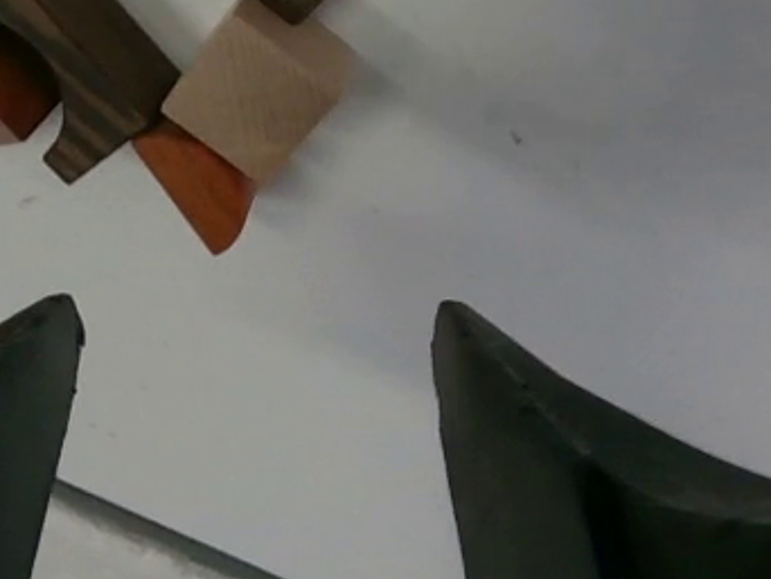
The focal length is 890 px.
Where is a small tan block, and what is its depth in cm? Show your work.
Position in the image: (269, 77)
Edge pixels: (214, 149), (310, 20)
Size in the image = sqrt((310 - 214)^2 + (149 - 20)^2) = 161 px
True size: about 3.7 cm
Distance = focal length * true size / size in the image = 890 * 3.7 / 161 = 20.5 cm
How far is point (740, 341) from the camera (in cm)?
24.3
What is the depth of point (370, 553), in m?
0.31
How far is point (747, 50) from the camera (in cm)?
20.2
